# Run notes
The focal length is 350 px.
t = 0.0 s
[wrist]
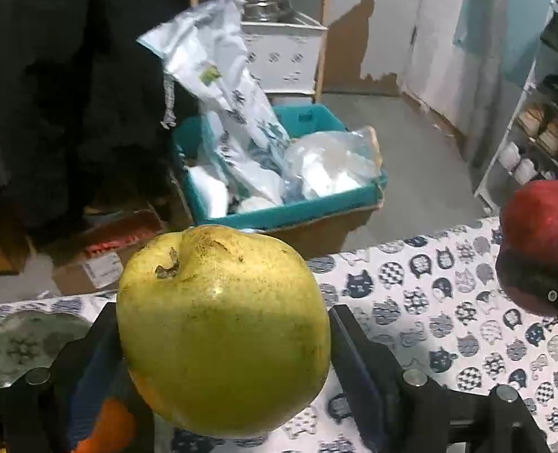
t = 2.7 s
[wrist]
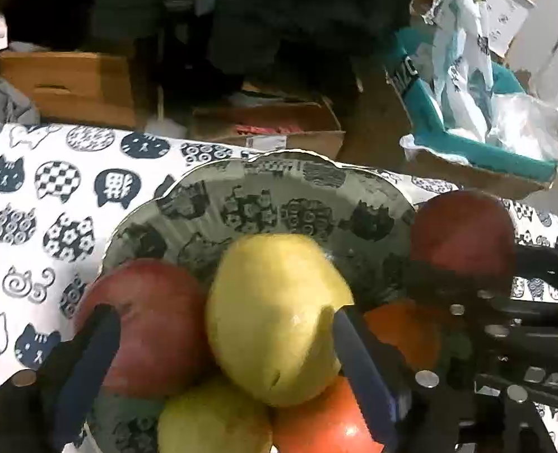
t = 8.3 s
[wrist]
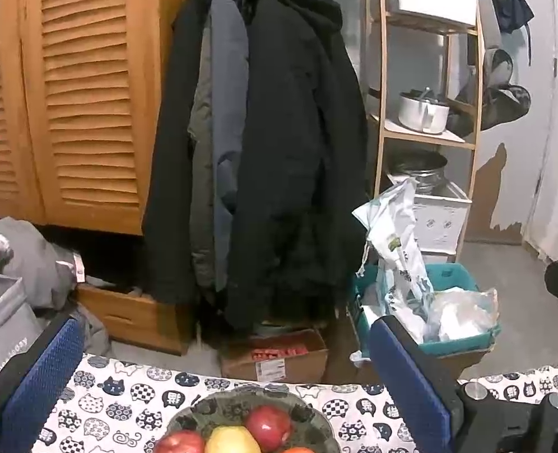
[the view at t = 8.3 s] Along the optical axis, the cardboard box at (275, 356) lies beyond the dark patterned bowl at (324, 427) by 462 mm.
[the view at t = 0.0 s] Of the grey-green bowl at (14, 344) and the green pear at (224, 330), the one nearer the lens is the green pear.
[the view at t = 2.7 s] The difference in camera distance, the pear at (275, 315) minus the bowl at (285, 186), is -138 mm.
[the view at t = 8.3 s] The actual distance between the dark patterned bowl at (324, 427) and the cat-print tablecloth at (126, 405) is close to 308 mm.
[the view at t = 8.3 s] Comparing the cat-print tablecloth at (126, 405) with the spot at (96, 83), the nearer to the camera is the cat-print tablecloth at (126, 405).
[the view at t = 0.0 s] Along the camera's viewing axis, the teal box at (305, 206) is 544 mm out.
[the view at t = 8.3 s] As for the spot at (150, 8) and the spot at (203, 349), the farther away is the spot at (203, 349).
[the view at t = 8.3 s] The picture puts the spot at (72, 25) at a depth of 571 mm.
